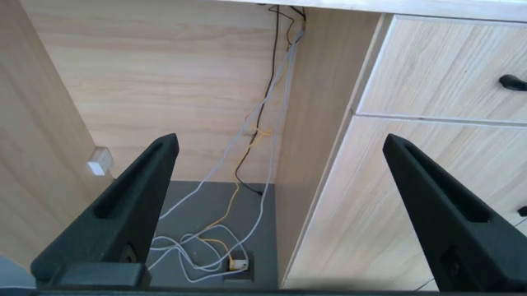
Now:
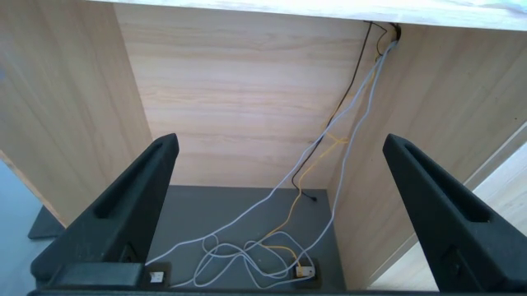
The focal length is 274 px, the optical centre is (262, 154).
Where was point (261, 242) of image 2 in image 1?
[198, 236]
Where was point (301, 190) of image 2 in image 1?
[247, 184]
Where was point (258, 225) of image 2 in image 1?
[198, 218]
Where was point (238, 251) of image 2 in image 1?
[173, 243]
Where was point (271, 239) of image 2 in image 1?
[209, 232]
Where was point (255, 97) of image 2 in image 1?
[181, 89]
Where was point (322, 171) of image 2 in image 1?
[265, 165]
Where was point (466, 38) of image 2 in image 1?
[330, 22]
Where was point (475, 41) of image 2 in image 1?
[334, 25]
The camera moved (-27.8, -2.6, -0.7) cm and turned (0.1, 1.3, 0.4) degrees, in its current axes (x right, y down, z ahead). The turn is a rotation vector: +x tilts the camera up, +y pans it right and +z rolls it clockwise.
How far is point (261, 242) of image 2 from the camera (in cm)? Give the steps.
Same point in image 1: (198, 236)
Lens distortion: small
Without the rotation = (198, 236) rotated by (-0.1, -1.3, -0.4) degrees = (192, 237)
Disparity in x = 192 − 261 = -69 px
Pixels from centre = 192 − 262 = -70 px
Depth = (focal length × move right − pixels from centre × move ahead) ÷ disparity = (274 × (-27.8) − (-70) × (-0.7)) ÷ (-69) = (-7617.2 − 49) ÷ (-69) = -7666.2 ÷ (-69) = 111.1 cm
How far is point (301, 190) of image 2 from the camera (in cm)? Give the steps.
Same point in image 1: (247, 184)
Lens distortion: small
Without the rotation = (247, 184) rotated by (-0.1, -1.3, -0.4) degrees = (241, 185)
Disparity in x = 241 − 301 = -60 px
Pixels from centre = 241 − 262 = -21 px
Depth = (focal length × move right − pixels from centre × move ahead) ÷ disparity = (274 × (-27.8) − (-21) × (-0.7)) ÷ (-60) = (-7617.2 − 14.7) ÷ (-60) = -7631.9 ÷ (-60) = 127.2 cm
